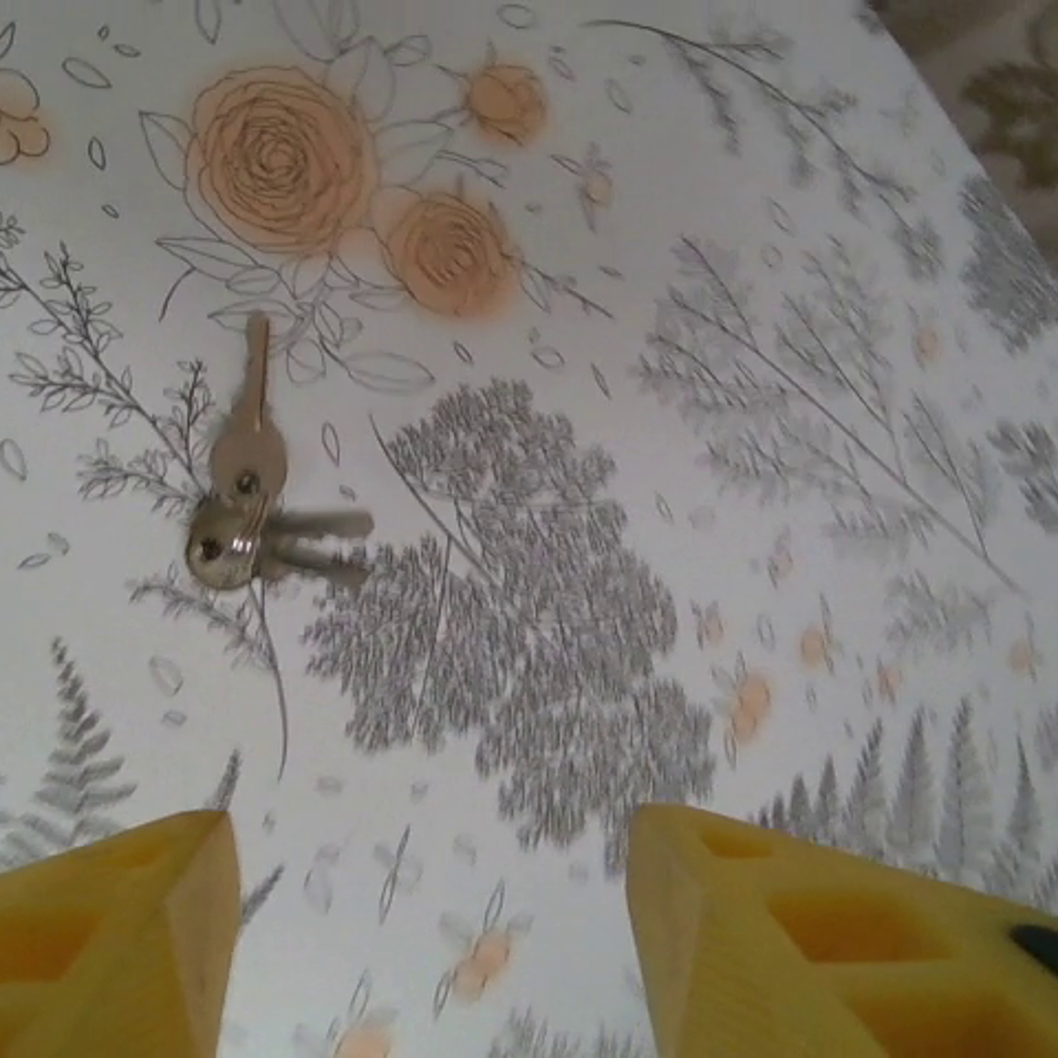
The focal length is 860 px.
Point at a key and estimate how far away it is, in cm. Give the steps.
Location: (250, 450)
Edge pixels: (249, 322), (249, 497)
Size in pixels = 497 − 322 = 175 px
Actual size ≈ 3.6 cm
Depth = focal length × actual size ÷ size in pixels = 860 × 3.6 ÷ 175 = 17.7 cm
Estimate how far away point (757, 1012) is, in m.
0.061
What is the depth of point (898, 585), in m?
0.252
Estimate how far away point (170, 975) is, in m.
0.071
